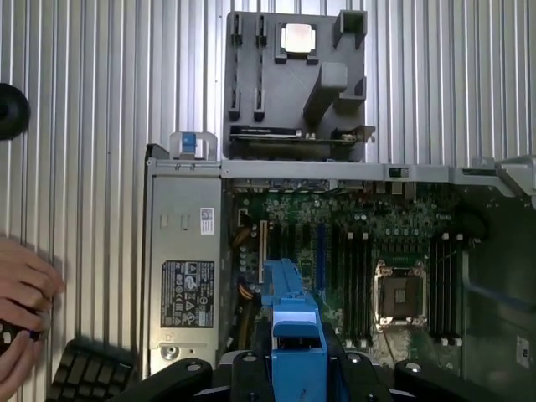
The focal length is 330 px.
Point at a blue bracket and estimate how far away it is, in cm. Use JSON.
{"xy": [298, 368], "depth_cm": 10.3}
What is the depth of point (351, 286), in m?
0.47
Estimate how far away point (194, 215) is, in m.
0.32
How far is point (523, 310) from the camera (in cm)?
36.7
